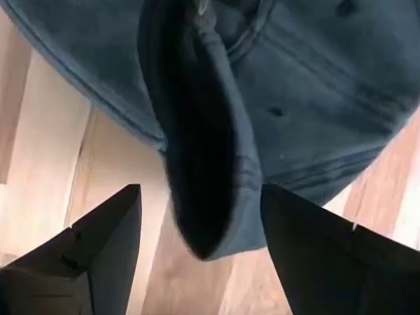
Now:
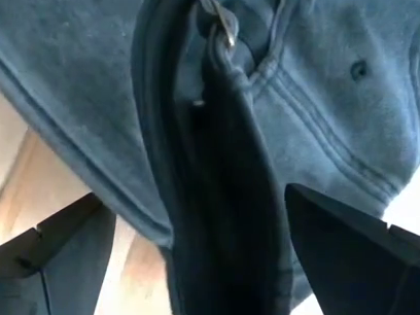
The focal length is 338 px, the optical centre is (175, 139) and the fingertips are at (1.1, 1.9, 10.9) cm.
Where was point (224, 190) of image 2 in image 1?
[219, 119]
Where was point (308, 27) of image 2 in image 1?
out of view
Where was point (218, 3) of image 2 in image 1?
out of view
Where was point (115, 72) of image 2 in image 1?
[126, 51]
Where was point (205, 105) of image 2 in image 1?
[198, 61]
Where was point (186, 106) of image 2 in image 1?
[186, 65]
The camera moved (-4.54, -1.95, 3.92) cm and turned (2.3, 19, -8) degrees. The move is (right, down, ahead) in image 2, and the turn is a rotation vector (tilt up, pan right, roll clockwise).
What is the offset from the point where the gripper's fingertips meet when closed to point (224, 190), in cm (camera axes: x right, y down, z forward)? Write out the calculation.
Match in image 1: (219, 119)
Lens distortion: small
Corrected for the turn = (219, 119) rotated by (-2.3, -19, 8) degrees = (108, 131)
Disparity in x = 108 - 224 = -116 px
Pixels from centre = 108 - 175 = -67 px
Depth = (focal length * move right - pixels from centre * move ahead) / disparity = (338 * (-4.54) - (-67) * 3.92) / (-116) = (-1534.52 - (-262.64)) / (-116) = -1271.88 / (-116) = 11.0 cm
Right of the camera = (x - centre x) * depth / focal length = (224 - 175) * 11.0 / 338 = 1.6 cm
Down from the camera = (y - centre y) * depth / focal length = (190 - 139) * 11.0 / 338 = 1.7 cm
Offset = (right, down, depth) - fingertips = (1.6, 1.7, 11.0) - (1.1, 1.9, 10.9) = (0.5, -0.2, 0.1) cm
Between the fingers? yes
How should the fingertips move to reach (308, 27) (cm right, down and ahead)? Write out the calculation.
Match in image 1: out of view, so can't triangulate
Estimated depth ≈ 13.7 cm
Right of the camera = (x - centre x) * depth / focal length = (308 - 175) * 13.7 / 338 = 5.4 cm
Down from the camera = (y - centre y) * depth / focal length = (27 - 139) * 13.7 / 338 = -4.5 cm
Offset = (right, down, depth) - fingertips = (5.4, -4.5, 13.7) - (1.1, 1.9, 10.9) = (4.3, -6.4, 2.8) cm
Between the fingers? no
